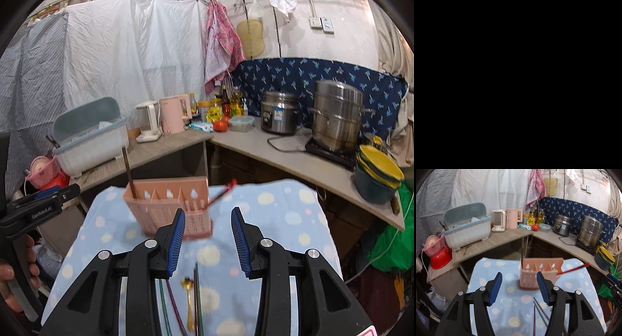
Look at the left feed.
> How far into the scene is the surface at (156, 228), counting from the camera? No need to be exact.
Somewhere near 36 cm.
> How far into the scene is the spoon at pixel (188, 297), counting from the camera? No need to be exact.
Somewhere near 25 cm.
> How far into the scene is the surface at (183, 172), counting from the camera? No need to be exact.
Somewhere near 124 cm.
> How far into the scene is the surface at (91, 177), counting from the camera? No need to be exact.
Somewhere near 58 cm.
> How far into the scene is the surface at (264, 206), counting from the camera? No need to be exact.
Somewhere near 44 cm.
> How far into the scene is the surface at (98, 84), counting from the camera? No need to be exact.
Somewhere near 66 cm.
